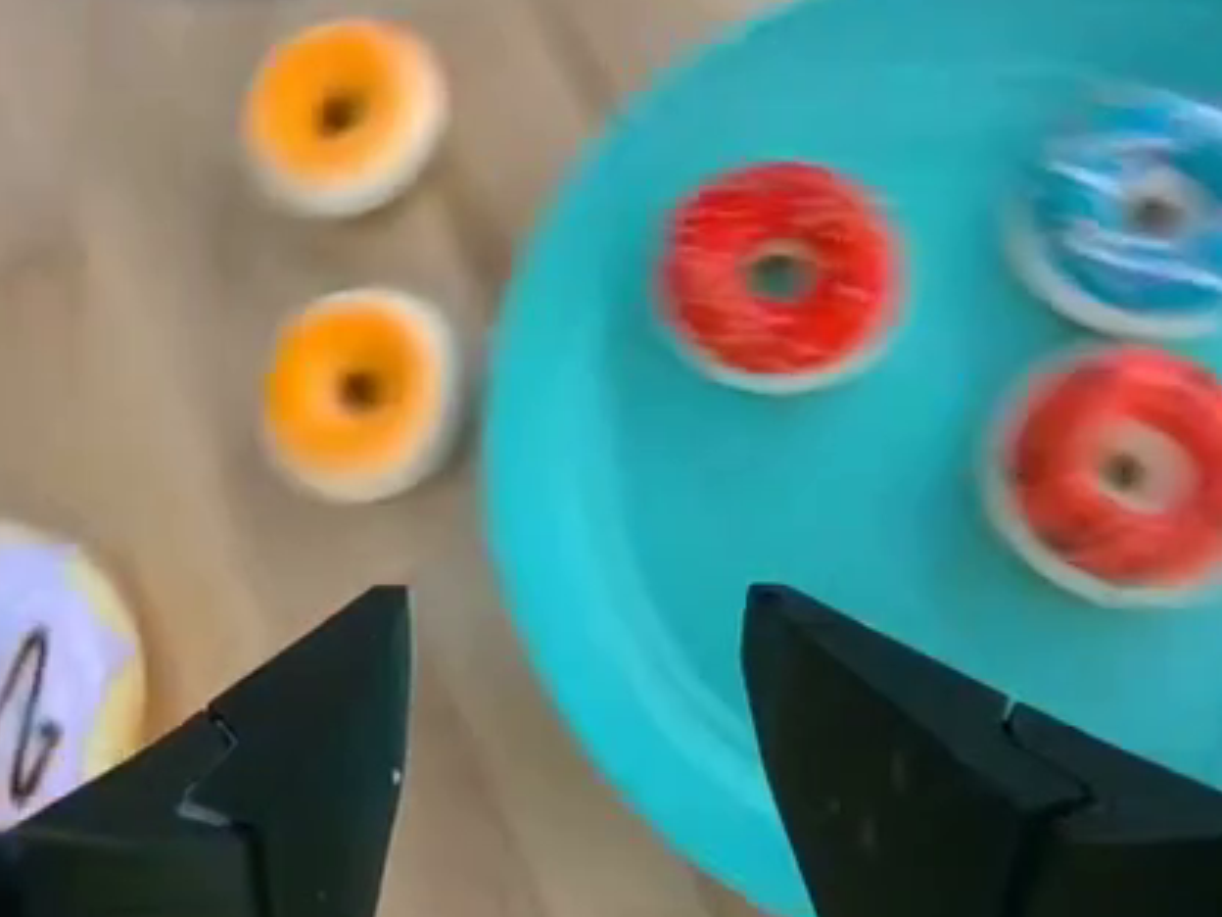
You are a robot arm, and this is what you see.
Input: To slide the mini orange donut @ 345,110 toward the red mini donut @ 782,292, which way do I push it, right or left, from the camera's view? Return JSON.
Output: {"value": "right"}
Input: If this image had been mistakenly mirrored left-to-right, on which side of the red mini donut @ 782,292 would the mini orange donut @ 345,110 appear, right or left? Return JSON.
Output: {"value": "right"}
